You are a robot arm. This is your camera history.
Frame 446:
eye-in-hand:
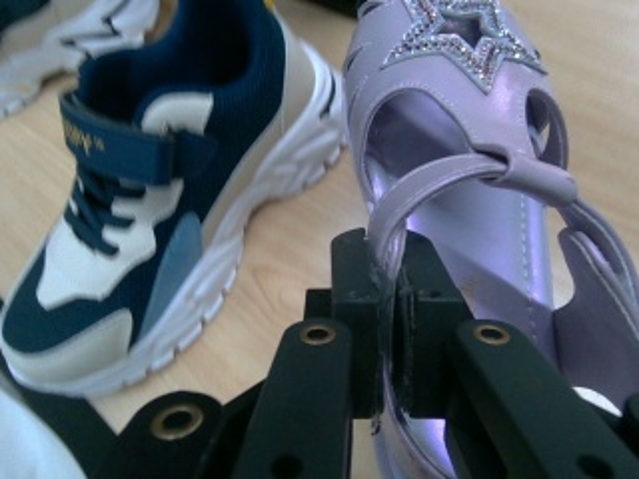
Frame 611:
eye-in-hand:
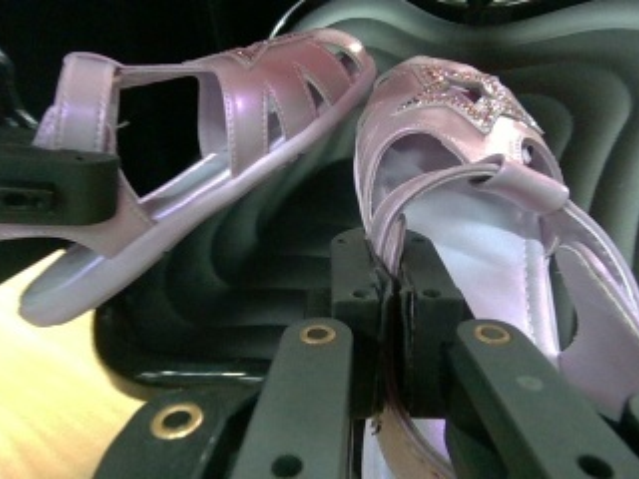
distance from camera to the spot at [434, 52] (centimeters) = 25.3
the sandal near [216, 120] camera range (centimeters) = 17.6
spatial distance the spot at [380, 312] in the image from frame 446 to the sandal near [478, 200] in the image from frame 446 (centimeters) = 6.4
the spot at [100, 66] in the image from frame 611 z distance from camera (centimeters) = 15.1
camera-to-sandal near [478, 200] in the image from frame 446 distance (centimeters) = 12.8
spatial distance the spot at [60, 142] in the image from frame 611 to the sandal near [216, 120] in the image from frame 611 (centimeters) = 5.7
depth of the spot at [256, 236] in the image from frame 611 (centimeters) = 23.9
